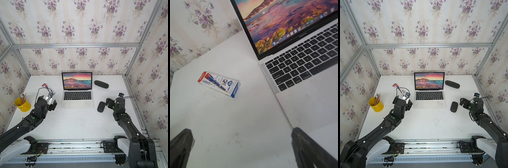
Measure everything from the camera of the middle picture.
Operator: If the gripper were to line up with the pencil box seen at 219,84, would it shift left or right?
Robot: Should be left.
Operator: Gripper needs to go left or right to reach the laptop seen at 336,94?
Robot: Should be right.
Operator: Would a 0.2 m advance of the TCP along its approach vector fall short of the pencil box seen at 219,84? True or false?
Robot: True
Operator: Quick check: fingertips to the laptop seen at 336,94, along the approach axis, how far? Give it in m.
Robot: I'd say 0.11 m.
